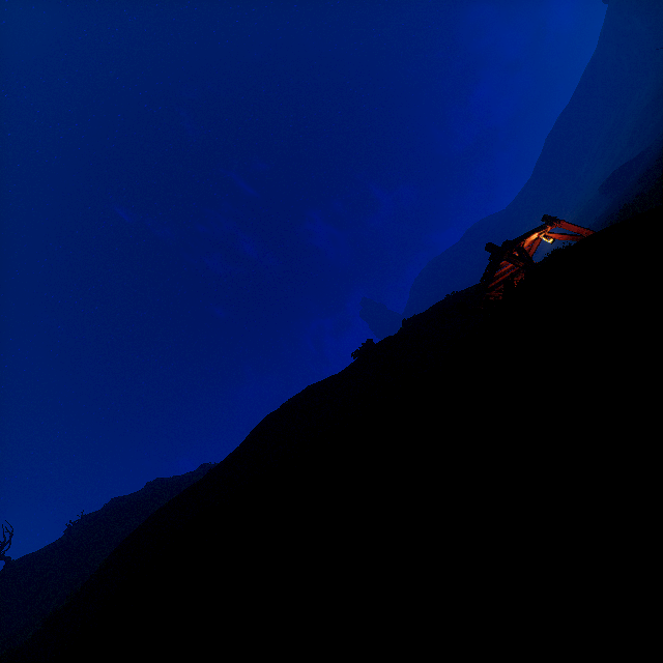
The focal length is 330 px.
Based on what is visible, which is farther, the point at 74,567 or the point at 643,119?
the point at 643,119

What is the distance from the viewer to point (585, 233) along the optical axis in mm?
12539

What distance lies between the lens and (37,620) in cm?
1836

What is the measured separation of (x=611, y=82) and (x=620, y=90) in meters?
6.27

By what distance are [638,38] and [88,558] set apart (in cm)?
11162

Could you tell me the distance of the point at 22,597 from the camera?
72.7 feet

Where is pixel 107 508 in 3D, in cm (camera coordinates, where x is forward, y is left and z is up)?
(2925, 1979, -1558)

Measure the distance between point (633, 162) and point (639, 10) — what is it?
4083cm

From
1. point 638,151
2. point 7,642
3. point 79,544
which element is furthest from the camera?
point 638,151

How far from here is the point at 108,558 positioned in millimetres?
10234

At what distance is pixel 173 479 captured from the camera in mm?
33031

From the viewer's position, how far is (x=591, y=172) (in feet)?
253

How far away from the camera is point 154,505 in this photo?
28594mm

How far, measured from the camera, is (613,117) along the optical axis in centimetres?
7119

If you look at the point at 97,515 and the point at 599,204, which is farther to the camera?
the point at 599,204

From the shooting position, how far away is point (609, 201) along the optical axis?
1903 inches

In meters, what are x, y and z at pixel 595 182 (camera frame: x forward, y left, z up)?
(66.56, -52.94, 29.85)

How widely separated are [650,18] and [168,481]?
103669mm

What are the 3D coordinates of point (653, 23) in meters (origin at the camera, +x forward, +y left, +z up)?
(58.09, -56.37, 54.01)

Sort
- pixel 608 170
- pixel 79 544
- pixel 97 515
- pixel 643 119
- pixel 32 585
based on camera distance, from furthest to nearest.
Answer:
1. pixel 608 170
2. pixel 643 119
3. pixel 97 515
4. pixel 79 544
5. pixel 32 585

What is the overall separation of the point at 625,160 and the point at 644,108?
962cm

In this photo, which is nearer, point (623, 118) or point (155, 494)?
point (155, 494)

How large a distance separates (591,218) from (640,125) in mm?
18247
